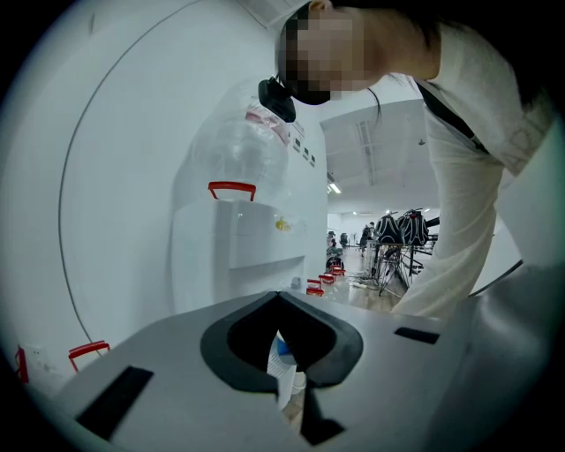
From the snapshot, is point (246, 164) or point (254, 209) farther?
point (246, 164)

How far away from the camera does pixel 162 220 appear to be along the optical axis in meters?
0.288

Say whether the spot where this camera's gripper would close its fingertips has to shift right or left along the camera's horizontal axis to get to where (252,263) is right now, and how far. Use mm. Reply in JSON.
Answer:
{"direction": "left", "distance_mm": 54}

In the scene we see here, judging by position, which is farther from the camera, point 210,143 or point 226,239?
point 210,143

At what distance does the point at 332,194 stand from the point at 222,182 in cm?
529.1

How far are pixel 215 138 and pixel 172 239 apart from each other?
11.16 inches

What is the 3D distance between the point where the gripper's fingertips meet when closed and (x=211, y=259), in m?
0.112

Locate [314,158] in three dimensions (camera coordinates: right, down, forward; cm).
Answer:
(29.0, -58.8, 106.7)

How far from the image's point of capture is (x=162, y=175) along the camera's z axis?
11.18 inches

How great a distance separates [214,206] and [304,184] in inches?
32.72

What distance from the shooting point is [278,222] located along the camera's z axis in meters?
0.255

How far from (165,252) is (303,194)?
2.692 feet

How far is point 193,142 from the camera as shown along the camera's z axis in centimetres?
29.9

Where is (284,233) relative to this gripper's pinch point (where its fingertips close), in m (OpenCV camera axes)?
(-0.001, -0.038, 0.162)

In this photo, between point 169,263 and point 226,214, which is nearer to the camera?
point 226,214

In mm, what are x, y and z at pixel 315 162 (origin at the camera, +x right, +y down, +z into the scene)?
(301, -556, 1088)

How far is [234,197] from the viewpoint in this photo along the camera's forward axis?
29.7 centimetres

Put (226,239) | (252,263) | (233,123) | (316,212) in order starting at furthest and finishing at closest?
(316,212) → (233,123) → (252,263) → (226,239)

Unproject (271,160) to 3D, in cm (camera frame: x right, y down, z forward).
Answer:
(-2.6, -17.2, 32.7)

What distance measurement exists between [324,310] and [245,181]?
30.0 centimetres

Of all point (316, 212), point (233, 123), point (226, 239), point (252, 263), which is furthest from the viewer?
point (316, 212)

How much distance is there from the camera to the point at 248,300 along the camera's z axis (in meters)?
0.088

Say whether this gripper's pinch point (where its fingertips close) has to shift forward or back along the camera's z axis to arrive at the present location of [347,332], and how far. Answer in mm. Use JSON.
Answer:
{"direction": "back", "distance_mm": 60}

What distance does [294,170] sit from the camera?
81.0cm

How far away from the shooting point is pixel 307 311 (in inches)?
2.78

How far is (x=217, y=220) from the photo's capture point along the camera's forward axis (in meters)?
0.162

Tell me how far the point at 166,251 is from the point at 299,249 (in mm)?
362
